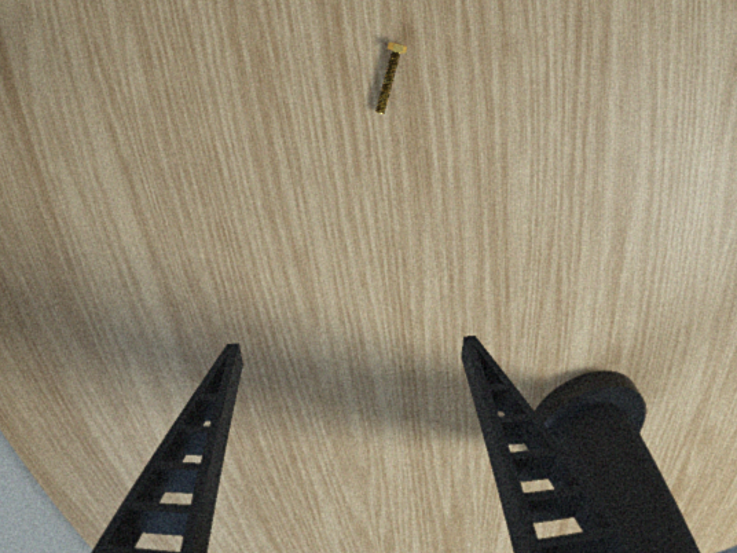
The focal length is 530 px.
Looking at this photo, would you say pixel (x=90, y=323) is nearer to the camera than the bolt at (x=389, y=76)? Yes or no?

no

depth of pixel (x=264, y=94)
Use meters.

0.247 meters

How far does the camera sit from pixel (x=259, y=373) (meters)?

0.333 meters

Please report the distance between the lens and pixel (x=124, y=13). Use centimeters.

22.0 centimeters

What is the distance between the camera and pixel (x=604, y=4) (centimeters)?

22.8 centimeters

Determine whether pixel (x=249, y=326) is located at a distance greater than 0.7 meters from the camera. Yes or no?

no

